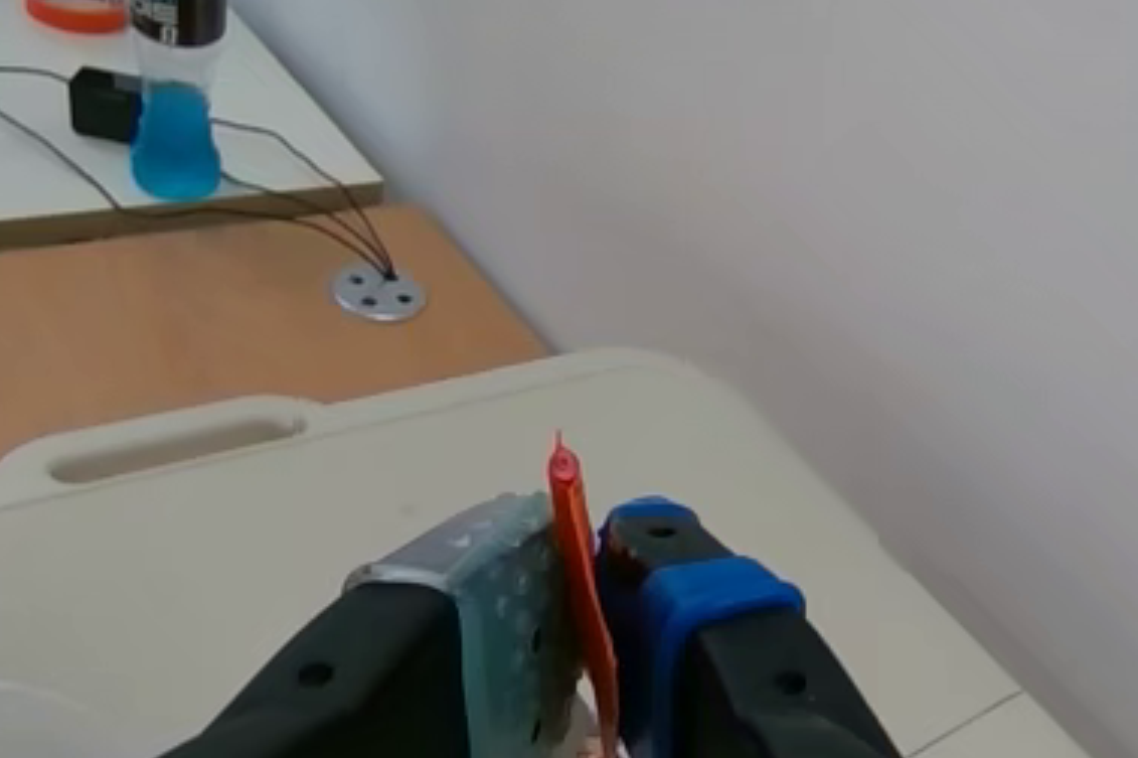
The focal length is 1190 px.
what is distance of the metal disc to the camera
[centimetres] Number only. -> 96
